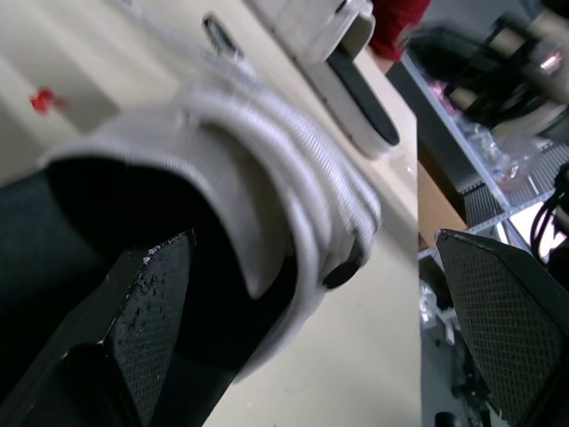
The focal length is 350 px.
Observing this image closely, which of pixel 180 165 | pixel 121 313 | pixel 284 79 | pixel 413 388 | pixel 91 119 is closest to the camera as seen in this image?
pixel 121 313

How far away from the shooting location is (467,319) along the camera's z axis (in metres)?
0.085

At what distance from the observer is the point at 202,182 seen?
0.312 ft

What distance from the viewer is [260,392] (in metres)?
0.150

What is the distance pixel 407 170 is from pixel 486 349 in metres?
0.426

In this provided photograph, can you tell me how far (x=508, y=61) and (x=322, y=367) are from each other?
211 mm

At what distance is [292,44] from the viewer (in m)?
0.347

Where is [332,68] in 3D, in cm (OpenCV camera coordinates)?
(4.6, -14.5, 35.0)

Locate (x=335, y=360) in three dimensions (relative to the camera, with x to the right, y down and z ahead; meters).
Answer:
(0.028, 0.082, 0.196)

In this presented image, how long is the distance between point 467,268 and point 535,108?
8.03 inches

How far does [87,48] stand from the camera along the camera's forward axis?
0.595 ft

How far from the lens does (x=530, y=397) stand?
62 millimetres

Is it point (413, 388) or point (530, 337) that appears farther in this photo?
point (413, 388)

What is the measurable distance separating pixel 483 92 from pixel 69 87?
0.779 ft

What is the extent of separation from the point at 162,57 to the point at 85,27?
1.73 inches

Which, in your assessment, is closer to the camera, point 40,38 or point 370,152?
point 40,38

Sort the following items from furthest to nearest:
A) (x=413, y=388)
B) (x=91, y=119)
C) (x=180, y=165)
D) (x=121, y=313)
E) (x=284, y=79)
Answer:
(x=284, y=79)
(x=413, y=388)
(x=91, y=119)
(x=180, y=165)
(x=121, y=313)

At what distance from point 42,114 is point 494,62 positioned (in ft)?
0.799

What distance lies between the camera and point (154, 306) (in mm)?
73

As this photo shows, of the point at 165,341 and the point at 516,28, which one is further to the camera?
the point at 516,28

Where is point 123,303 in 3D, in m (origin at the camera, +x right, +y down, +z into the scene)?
(-0.029, 0.016, 0.062)

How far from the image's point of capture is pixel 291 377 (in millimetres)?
169

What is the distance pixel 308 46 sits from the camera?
34.3 cm
